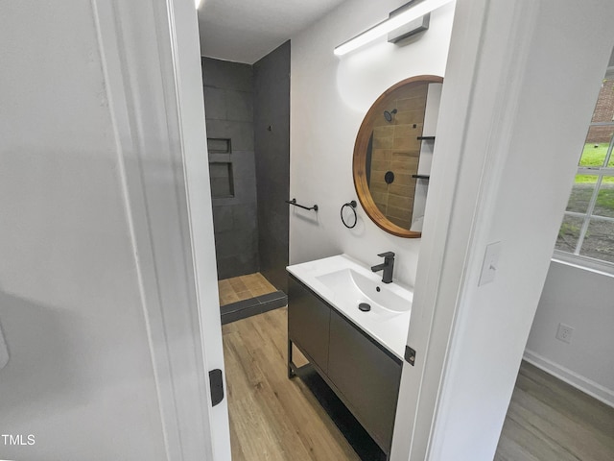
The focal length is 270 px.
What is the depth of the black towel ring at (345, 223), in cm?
177.1
